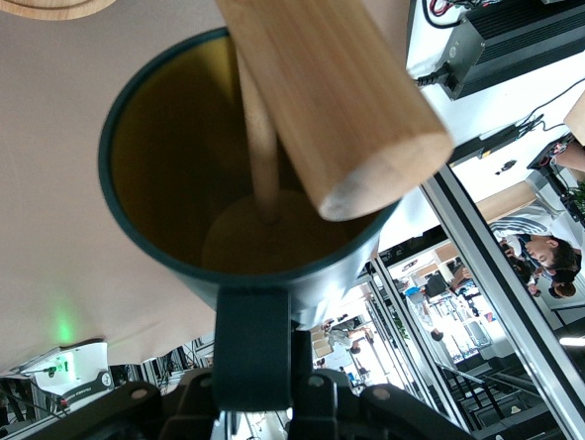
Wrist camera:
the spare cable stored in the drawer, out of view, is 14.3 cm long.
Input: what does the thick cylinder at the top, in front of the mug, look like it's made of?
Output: it looks like it's made of light wood.
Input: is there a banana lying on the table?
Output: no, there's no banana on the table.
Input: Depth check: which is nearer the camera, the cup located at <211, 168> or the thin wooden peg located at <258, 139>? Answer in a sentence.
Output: Between the thin wooden peg located at <258, 139> and the cup located at <211, 168>, the nearer to the camera turns out to be the thin wooden peg.
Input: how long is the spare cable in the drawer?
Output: the spare cable is 14.3 cm long.
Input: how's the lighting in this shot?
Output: bright indoor lighting
